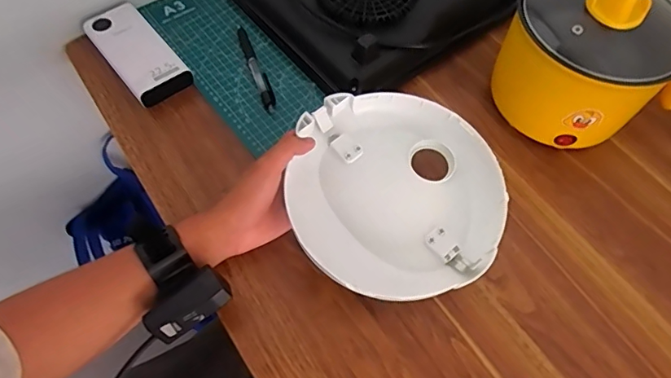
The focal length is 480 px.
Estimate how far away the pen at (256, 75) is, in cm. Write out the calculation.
Edges: (239, 26), (271, 108)
True size parallel to the image plane ≈ 10.7 cm
Size in the image = sqrt((271 - 239)^2 + (108 - 26)^2) = 88 px
Depth = focal length * true size / size in the image = 480 * 10.7 / 88 = 58.4 cm
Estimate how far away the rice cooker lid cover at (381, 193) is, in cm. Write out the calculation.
Edges: (284, 196), (509, 197)
True size parallel to the image plane ≈ 21.5 cm
Size in the image = sqrt((509 - 284)^2 + (197 - 196)^2) = 225 px
Depth = focal length * true size / size in the image = 480 * 21.5 / 225 = 45.9 cm
